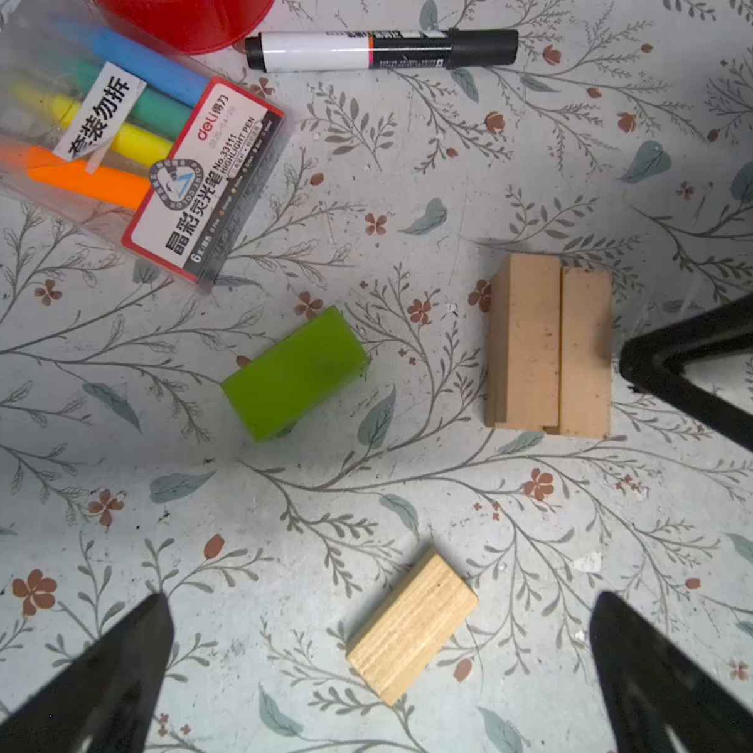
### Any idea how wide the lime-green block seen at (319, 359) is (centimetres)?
3.1

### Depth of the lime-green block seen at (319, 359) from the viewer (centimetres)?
18.9

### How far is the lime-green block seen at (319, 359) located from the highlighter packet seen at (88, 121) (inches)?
6.1

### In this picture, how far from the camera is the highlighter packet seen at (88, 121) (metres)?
0.202

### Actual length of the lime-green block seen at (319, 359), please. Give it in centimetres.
6.0

